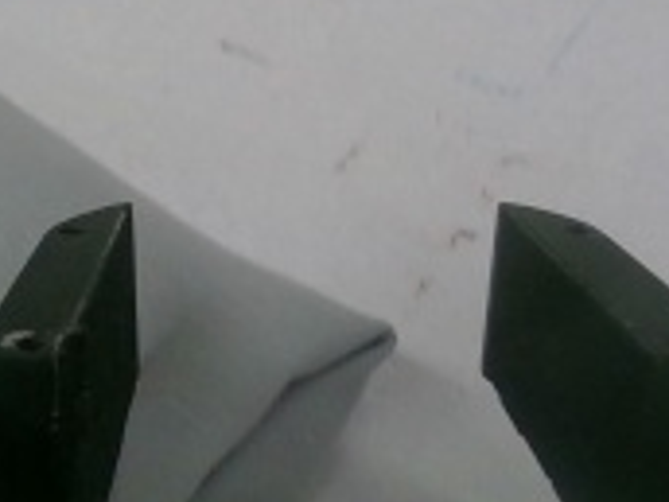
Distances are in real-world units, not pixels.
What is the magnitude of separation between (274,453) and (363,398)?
0.020 meters

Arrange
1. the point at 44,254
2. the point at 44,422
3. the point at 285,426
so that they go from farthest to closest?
the point at 285,426 → the point at 44,254 → the point at 44,422

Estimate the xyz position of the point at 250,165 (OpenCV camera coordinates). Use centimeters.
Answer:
(-1.6, -1.6, 16.2)

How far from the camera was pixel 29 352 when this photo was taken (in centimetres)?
6.9

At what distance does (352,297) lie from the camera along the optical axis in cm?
14.1

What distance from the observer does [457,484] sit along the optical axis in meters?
0.121

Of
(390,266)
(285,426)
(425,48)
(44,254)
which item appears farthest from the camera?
(425,48)

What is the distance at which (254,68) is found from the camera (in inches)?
6.99

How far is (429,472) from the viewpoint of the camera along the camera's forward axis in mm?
123

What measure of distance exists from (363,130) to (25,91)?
0.264 ft

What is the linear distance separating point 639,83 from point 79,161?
103 mm

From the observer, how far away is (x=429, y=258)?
0.144 metres

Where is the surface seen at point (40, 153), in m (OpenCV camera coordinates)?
(-0.056, -0.018, 0.155)

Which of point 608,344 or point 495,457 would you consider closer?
point 608,344

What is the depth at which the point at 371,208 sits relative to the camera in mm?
152

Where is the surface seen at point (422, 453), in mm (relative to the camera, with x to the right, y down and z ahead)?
(12, 29, 124)

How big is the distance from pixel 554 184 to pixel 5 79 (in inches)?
4.88

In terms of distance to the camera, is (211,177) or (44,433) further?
(211,177)

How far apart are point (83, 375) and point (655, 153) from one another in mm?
110

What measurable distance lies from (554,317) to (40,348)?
0.050 metres

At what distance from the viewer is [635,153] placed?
5.88 inches

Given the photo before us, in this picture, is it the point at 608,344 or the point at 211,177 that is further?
the point at 211,177

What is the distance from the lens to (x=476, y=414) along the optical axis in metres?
0.127
